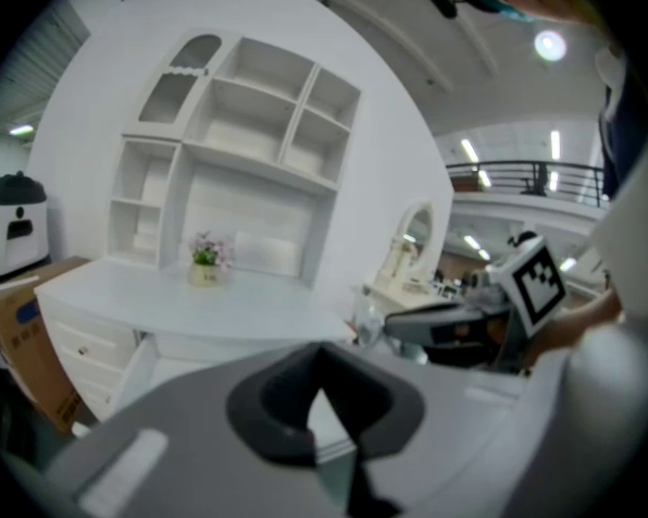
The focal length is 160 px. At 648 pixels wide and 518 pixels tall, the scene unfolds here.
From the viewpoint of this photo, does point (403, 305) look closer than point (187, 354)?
No

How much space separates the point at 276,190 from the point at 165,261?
0.63m

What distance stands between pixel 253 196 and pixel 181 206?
35.6 centimetres

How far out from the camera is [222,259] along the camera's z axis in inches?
19.02

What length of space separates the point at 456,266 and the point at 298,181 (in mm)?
6830

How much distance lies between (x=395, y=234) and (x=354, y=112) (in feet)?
3.11

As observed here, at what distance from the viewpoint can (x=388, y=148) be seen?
108.0cm

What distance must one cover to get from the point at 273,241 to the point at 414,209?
120.3 centimetres

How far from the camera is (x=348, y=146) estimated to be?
69.8cm

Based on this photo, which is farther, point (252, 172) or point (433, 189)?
point (433, 189)

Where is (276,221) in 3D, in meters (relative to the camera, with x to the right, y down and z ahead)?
(-0.257, -0.206, 0.862)

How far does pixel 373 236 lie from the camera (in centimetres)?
120.1

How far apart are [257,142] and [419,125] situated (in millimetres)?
1505

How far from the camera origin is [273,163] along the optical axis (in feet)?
1.90

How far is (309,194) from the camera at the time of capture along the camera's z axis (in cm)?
90.5

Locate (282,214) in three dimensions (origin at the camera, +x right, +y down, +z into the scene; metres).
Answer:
(-0.229, -0.243, 0.867)

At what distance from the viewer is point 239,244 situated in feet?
2.57

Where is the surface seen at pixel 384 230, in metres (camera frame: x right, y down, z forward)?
(0.475, -0.227, 1.244)

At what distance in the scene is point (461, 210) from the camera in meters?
3.20

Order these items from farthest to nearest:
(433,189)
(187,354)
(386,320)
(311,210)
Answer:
(433,189)
(311,210)
(187,354)
(386,320)

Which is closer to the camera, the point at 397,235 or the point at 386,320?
the point at 386,320

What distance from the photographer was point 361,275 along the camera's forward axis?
124.0 centimetres

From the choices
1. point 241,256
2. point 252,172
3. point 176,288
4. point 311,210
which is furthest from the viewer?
point 311,210
